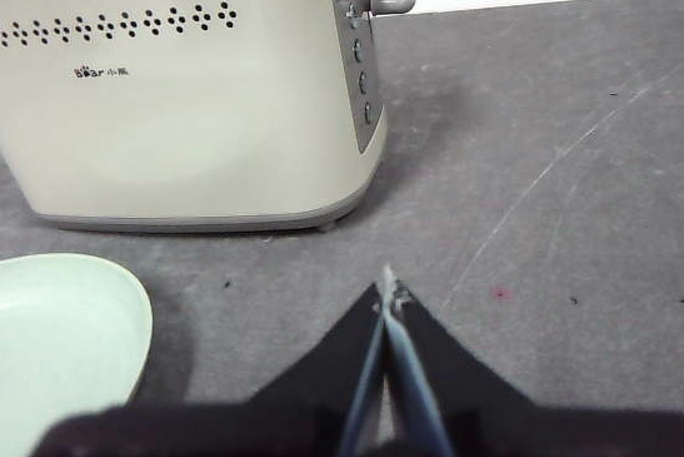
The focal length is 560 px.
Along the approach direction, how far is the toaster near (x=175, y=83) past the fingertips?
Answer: 19 cm
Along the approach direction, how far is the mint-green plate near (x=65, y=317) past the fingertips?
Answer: 16 cm
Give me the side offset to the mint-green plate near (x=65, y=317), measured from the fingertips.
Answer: Left: 18 cm
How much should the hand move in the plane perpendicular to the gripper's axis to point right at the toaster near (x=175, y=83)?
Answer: Left: 11 cm; up: 1 cm
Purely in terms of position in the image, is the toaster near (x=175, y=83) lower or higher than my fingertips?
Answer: Higher
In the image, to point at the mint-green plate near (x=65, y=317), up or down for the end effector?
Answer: Down
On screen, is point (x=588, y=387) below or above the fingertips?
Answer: Below
